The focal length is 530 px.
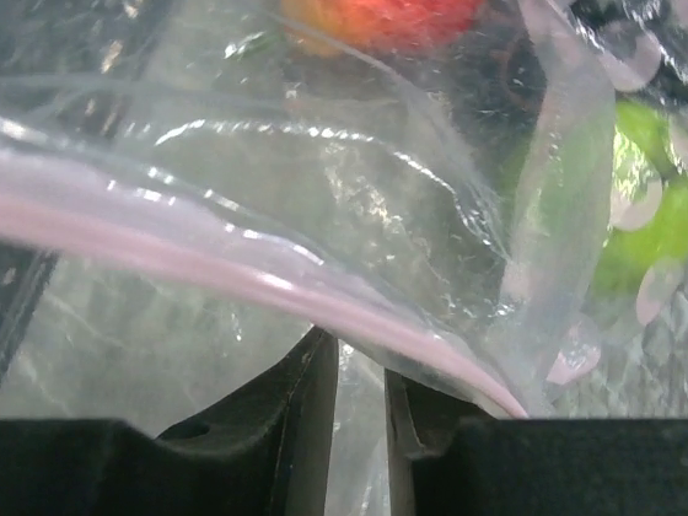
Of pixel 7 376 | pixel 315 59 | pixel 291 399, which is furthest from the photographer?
pixel 315 59

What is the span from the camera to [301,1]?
212mm

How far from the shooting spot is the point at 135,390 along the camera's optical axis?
0.196 metres

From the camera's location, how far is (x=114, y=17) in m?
0.197

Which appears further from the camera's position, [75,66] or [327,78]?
[327,78]

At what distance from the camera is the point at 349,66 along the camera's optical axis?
0.219 metres

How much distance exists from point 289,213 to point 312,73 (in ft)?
0.187

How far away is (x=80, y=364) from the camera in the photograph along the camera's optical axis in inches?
7.52

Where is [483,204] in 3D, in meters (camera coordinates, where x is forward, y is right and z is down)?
(0.228, 0.061, -0.023)

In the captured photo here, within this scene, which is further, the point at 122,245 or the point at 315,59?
the point at 315,59

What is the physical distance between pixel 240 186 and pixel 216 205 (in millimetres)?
12

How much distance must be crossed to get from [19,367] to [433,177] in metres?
0.168

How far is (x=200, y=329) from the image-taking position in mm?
203

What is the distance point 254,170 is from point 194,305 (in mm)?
56

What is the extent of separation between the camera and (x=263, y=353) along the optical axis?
0.210 metres

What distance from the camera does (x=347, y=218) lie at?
218mm

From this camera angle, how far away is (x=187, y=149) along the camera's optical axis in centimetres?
20.3

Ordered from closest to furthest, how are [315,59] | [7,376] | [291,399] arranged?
[291,399], [7,376], [315,59]

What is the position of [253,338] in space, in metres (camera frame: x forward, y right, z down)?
(0.209, -0.035, 0.031)

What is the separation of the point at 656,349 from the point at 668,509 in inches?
11.20

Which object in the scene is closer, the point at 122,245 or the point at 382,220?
the point at 122,245

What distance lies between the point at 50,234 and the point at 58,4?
0.262 feet

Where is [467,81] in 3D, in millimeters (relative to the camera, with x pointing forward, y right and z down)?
(226, 53, -76)
